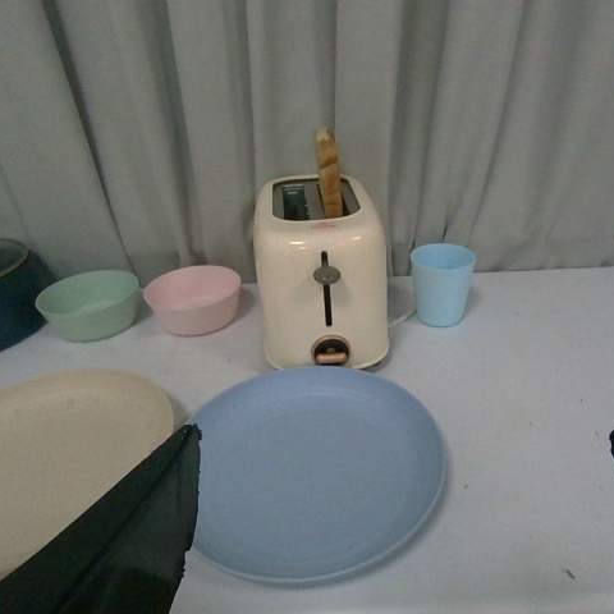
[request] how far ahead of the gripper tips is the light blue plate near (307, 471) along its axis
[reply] 9.1 inches.
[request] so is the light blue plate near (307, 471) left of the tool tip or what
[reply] Yes.
